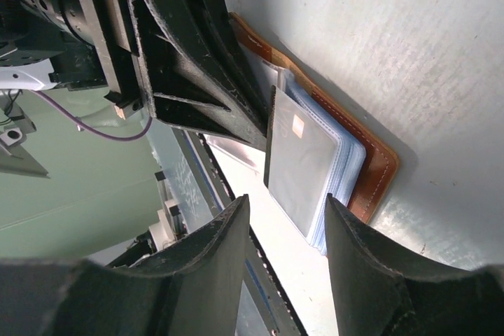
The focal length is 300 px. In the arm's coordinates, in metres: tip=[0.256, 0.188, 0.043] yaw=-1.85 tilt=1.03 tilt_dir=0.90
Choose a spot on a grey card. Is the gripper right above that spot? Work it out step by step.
Grey card: at (302, 154)
Spot straight below the gripper: (320, 188)
Offset right in the picture ≈ -0.015 m
Offset up in the picture ≈ 0.013 m
Picture right, in the arm's axes = (cos(yaw), sin(yaw)) = (cos(-1.85), sin(-1.85)) = (-0.276, -0.961)
Picture up, in the arm's axes = (-sin(yaw), cos(yaw)) = (0.961, -0.276)
Move = offset right × picture right + offset up × picture up = -0.015 × (-0.276, -0.961) + 0.013 × (0.961, -0.276) = (0.017, 0.011) m
Goal = tip + move = (0.256, 0.188) + (0.017, 0.011) = (0.273, 0.199) m
Length of the move = √(0.017² + 0.011²) = 0.02025 m
Lined up (within 0.02 m)? 0.02025 ≥ 0.02, so no
